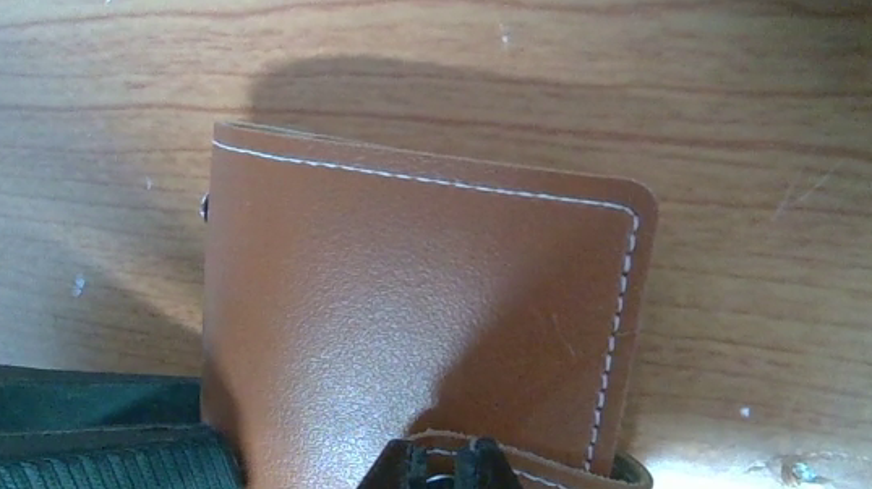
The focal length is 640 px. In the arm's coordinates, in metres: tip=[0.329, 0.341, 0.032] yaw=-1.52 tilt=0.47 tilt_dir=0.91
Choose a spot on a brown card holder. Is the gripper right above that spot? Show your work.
Brown card holder: at (441, 301)
Spot straight below the gripper: (476, 428)
Offset right in the picture ~ -0.006 m
Offset up in the picture ~ 0.021 m
Picture right, in the arm's axes = (cos(yaw), sin(yaw)) = (cos(-1.52), sin(-1.52)) = (0.051, -0.999)
Picture up, in the arm's axes = (-sin(yaw), cos(yaw)) = (0.999, 0.051)
Move = offset right * picture right + offset up * picture up = -0.006 * (0.051, -0.999) + 0.021 * (0.999, 0.051) = (0.021, 0.007) m
Target = tip + move = (0.329, 0.341) + (0.021, 0.007) = (0.350, 0.348) m
Distance to move = sqrt(0.021**2 + 0.007**2) = 0.022 m
Lined up (within 0.02 m)? 0.022 >= 0.02, so no
